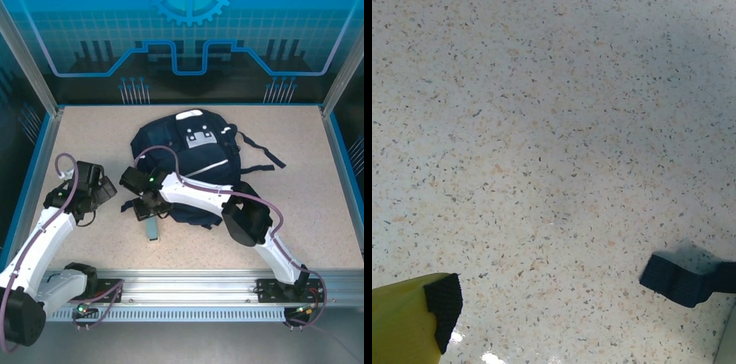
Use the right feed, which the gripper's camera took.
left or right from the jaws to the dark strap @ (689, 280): right
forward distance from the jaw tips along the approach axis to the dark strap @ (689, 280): 102 mm
